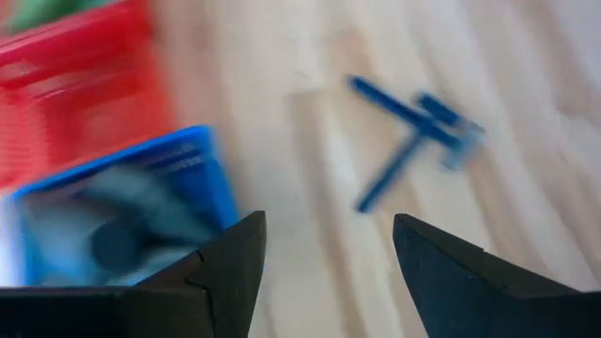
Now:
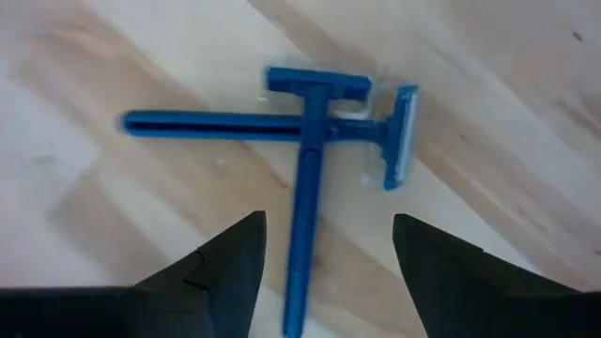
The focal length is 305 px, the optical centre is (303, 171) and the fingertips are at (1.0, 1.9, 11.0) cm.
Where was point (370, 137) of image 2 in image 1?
[448, 143]
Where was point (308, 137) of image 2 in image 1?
[423, 128]
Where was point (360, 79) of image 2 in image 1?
[453, 115]
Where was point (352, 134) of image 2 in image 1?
[440, 138]
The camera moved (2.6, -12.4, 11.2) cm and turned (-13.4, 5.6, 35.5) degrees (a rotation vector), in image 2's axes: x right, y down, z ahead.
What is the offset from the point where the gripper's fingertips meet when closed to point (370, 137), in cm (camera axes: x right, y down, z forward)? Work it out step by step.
In image 1: (448, 143)
Lens distortion: small
Without the rotation = (448, 143) rotated by (13.4, -5.6, -35.5) degrees = (358, -1)
Shift in y = -1 - 137 = -138 px
Pixels from centre = -1 - 171 = -172 px
Depth = (focal length × move down - pixels from centre × move ahead) / shift = (305 × (-12.4) - (-172) × 11.2) / (-138) = (-3782 - (-1926.4)) / (-138) = -1855.6 / (-138) = 13.4 cm
Right of the camera = (x - centre x) × depth / focal length = (370 - 303) × 13.4 / 305 = 2.9 cm
Down from the camera = (y - centre y) × depth / focal length = (137 - 171) × 13.4 / 305 = -1.5 cm
From the fingertips = (right, down, depth) - fingertips = (2.9, -1.5, 13.4) - (1.0, 1.9, 11.0) = (1.9, -3.4, 2.4) cm
Between the fingers? no
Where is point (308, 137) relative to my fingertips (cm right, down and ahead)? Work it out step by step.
In image 1: (423, 128)
Lens distortion: small
Without the rotation = (423, 128) rotated by (13.4, -5.6, -35.5) degrees = (329, 0)
Shift in y = 0 - 137 = -137 px
Pixels from centre = 0 - 171 = -171 px
Depth = (focal length × move down - pixels from centre × move ahead) / shift = (305 × (-12.4) - (-171) × 11.2) / (-137) = (-3782 - (-1915.2)) / (-137) = -1866.8 / (-137) = 13.6 cm
Right of the camera = (x - centre x) × depth / focal length = (308 - 303) × 13.6 / 305 = 0.2 cm
Down from the camera = (y - centre y) × depth / focal length = (137 - 171) × 13.6 / 305 = -1.5 cm
From the fingertips = (right, down, depth) - fingertips = (0.2, -1.5, 13.6) - (1.0, 1.9, 11.0) = (-0.8, -3.4, 2.6) cm
Between the fingers? no
